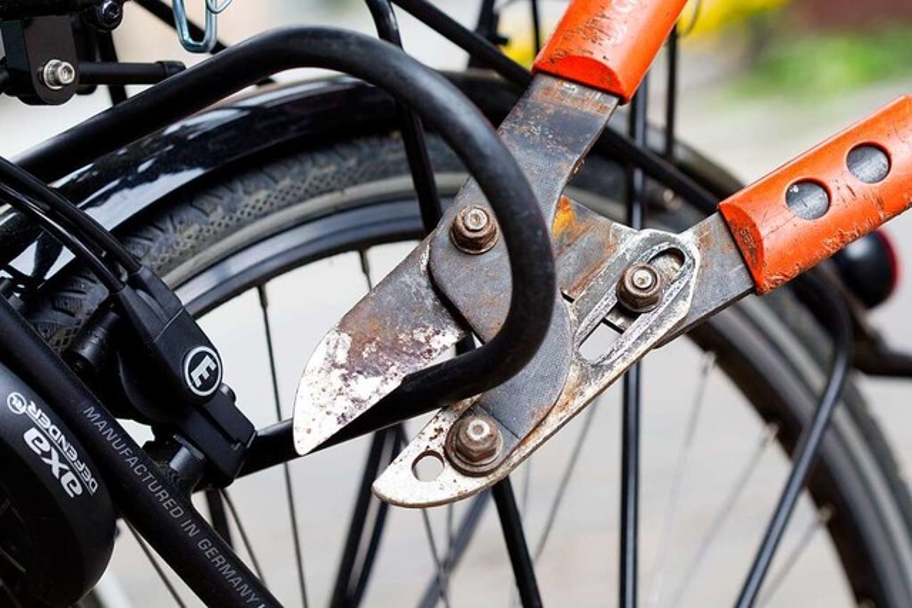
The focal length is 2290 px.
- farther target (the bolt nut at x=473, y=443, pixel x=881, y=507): Pixel x=881, y=507
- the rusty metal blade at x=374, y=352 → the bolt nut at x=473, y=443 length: 4.8cm
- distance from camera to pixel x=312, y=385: 80.7cm
